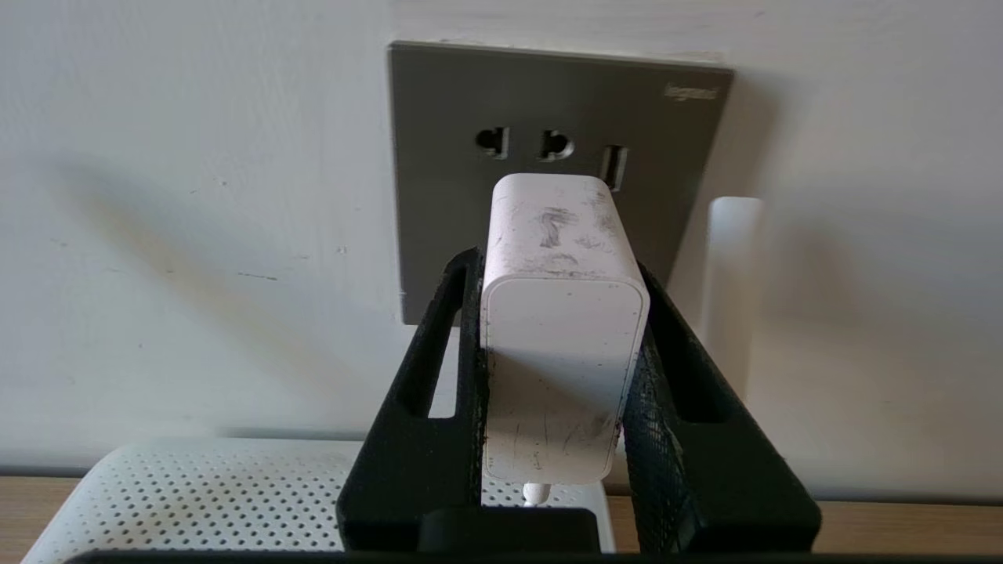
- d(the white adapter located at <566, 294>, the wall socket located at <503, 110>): 0.067 metres.
